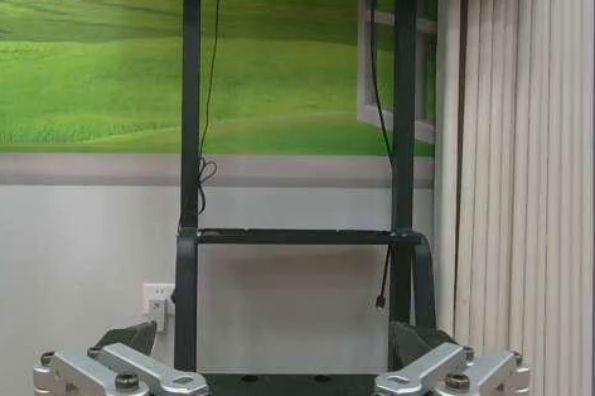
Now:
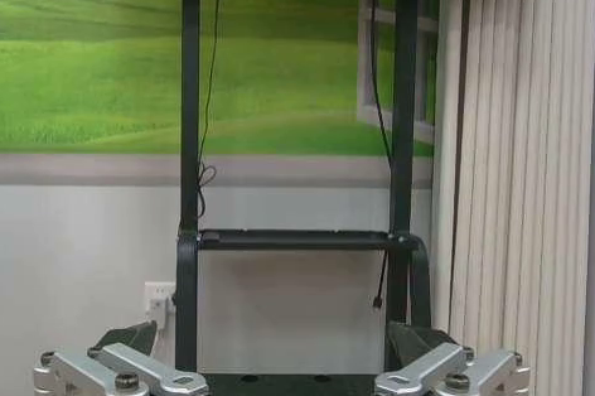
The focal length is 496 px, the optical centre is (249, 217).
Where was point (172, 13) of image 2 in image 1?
[173, 15]
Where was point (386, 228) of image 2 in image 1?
[388, 227]
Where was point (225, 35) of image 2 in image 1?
[225, 36]
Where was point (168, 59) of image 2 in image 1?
[169, 60]
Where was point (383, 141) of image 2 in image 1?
[384, 141]
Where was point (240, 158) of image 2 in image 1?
[240, 158]
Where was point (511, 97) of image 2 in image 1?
[511, 95]
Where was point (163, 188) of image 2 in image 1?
[163, 188]
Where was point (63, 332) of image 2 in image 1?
[60, 334]
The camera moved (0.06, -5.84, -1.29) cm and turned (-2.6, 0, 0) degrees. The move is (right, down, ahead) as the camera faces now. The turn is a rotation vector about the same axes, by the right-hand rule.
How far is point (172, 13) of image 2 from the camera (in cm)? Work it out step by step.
Match in image 1: (173, 15)
Lens distortion: small
With the camera's turn undone = (173, 15) rotated by (2.6, 0, 0) degrees = (171, -12)
Parallax in y = -12 - 13 = -25 px
Pixels from centre = -12 - 217 = -229 px
Depth = (focal length * move down - pixels from centre * move ahead) / parallax = (496 * (-5.84) - (-229) * (-1.29)) / (-25) = (-2896.64 - 295.41) / (-25) = -3192.05 / (-25) = 127.7 cm
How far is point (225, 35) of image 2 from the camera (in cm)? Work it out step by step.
Match in image 1: (225, 36)
Lens distortion: small
With the camera's turn undone = (225, 36) rotated by (2.6, 0, 0) degrees = (225, 10)
Parallax in y = 10 - 35 = -25 px
Pixels from centre = 10 - 217 = -207 px
Depth = (focal length * move down - pixels from centre * move ahead) / parallax = (496 * (-5.84) - (-207) * (-1.29)) / (-25) = (-2896.64 - 267.03) / (-25) = -3163.67 / (-25) = 126.5 cm
